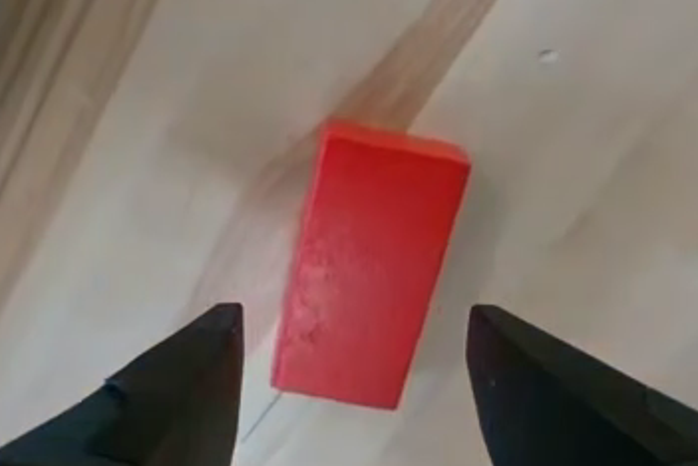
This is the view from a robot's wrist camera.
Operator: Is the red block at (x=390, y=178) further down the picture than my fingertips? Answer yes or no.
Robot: no
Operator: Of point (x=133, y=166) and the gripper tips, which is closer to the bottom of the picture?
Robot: the gripper tips
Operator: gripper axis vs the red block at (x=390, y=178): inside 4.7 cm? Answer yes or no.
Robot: yes
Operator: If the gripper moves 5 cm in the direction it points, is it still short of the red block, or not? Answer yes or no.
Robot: no
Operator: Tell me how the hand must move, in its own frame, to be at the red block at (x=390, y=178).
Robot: 0.6 cm to the right, 2.1 cm up, 2.6 cm forward
